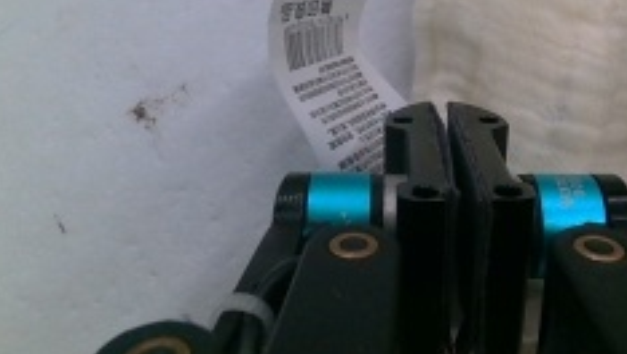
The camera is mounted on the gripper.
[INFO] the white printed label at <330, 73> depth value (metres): 0.11
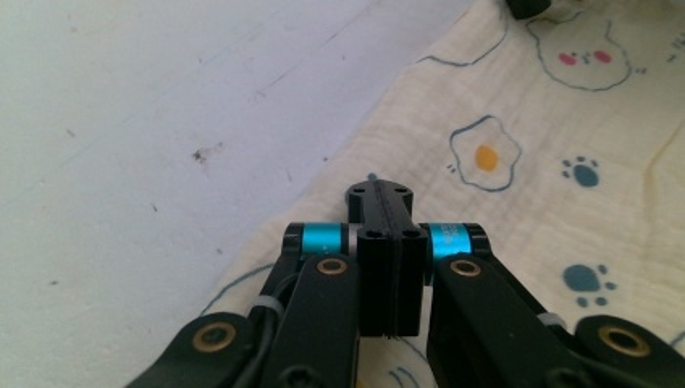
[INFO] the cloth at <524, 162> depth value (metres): 0.15
